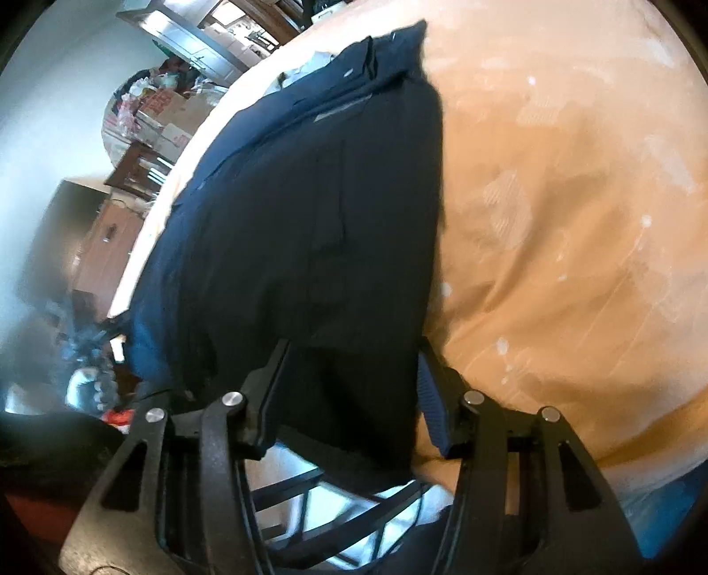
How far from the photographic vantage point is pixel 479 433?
62 mm

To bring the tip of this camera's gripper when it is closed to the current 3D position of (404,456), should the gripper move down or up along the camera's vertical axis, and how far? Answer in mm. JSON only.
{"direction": "down", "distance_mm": 46}

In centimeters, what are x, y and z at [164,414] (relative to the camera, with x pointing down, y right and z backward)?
(4.1, -6.0, -6.5)

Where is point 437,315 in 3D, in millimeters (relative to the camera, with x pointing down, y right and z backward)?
(13, 39, -121)

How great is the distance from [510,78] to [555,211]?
0.400 ft

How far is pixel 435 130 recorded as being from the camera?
148mm

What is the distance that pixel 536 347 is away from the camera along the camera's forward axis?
90 millimetres

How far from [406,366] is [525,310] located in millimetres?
57

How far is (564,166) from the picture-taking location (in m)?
0.09

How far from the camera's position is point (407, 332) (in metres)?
0.12

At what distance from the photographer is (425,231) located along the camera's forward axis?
12.9 centimetres

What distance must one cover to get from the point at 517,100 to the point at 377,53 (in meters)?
0.27

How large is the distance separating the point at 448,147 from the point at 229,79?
2.92 metres

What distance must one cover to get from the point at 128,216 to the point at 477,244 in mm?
1919

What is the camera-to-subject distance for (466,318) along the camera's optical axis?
0.375ft

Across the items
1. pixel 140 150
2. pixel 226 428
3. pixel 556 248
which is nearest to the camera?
pixel 226 428

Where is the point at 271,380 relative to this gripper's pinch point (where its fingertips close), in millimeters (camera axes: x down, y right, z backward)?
(-3, -30, 38)

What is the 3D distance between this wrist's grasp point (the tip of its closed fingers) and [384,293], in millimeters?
36

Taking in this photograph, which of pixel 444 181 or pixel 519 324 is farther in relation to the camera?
pixel 444 181

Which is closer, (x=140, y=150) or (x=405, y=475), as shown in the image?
(x=405, y=475)

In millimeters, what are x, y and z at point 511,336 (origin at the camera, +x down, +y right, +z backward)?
(20, 65, -98)

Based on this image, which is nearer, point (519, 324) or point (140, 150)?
point (519, 324)

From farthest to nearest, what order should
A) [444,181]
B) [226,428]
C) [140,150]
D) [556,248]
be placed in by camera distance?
[140,150]
[444,181]
[556,248]
[226,428]

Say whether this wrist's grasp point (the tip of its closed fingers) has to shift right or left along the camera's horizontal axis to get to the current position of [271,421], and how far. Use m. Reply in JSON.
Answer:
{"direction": "left", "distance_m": 0.027}

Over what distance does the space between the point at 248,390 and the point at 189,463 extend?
0.04m

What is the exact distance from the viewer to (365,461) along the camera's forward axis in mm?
122

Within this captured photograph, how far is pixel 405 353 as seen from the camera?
0.12 meters
